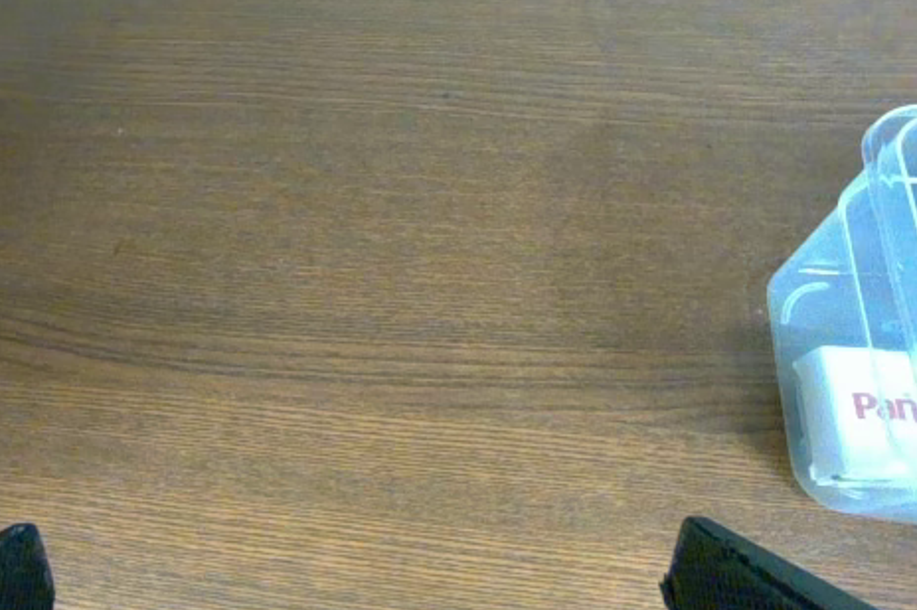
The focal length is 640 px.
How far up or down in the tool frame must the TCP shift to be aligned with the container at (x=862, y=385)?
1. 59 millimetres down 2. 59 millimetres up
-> 1. 59 millimetres down
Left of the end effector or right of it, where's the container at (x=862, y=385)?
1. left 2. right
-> 2. right
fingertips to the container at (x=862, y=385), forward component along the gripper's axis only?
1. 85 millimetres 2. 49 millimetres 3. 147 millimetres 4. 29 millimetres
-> 3. 147 millimetres
